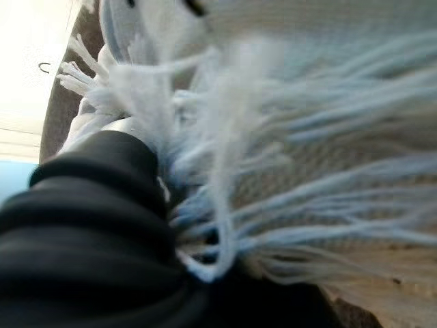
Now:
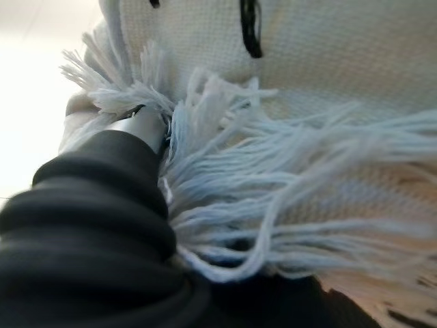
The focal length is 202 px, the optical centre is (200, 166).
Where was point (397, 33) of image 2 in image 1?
out of view
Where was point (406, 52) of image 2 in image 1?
out of view
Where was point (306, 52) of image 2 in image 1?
out of view
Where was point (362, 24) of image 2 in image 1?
out of view
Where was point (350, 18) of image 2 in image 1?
out of view
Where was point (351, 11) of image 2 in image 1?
out of view
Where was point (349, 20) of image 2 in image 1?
out of view
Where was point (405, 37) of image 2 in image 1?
out of view
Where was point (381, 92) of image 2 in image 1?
out of view
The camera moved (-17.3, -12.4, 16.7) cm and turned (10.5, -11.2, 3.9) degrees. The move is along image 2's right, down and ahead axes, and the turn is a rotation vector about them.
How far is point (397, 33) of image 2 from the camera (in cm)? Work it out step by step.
Match in image 1: out of view, so can't triangulate
Depth by eye: about 5.6 cm
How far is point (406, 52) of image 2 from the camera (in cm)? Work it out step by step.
Match in image 1: out of view, so can't triangulate
Depth by eye: about 5.7 cm
